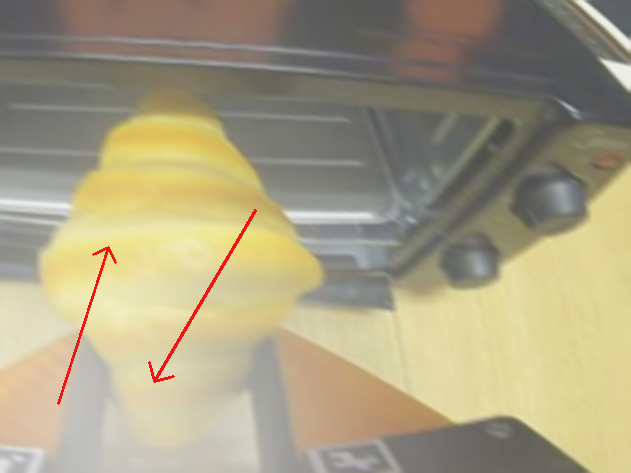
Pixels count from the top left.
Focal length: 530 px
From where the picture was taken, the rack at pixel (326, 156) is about 33 cm away.
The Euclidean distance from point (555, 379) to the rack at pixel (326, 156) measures 25 cm.
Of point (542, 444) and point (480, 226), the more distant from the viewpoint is point (480, 226).
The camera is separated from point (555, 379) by 35 cm.
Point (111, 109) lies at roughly 32 cm from the camera.
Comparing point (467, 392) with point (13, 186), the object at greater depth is point (467, 392).
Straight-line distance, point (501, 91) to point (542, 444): 14 cm.
